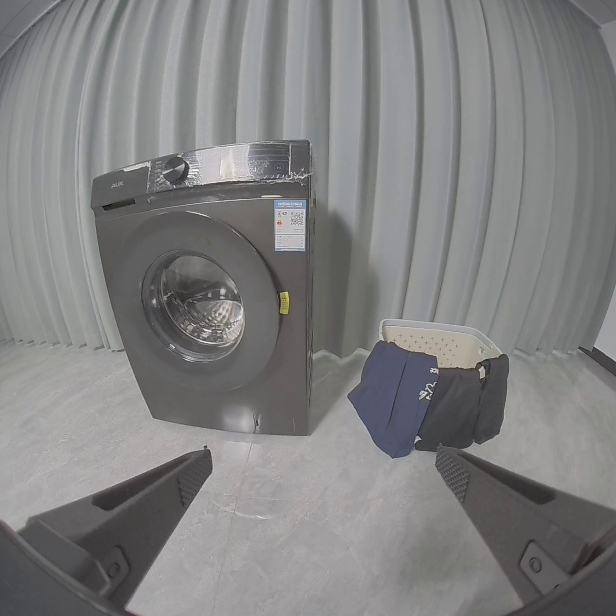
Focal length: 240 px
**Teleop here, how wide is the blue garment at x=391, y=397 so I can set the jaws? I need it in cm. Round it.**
21

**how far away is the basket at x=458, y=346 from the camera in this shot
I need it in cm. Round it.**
81

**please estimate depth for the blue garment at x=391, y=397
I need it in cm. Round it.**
61

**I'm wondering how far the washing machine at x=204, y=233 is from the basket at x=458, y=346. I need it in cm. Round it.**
88

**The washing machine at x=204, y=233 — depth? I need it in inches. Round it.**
18

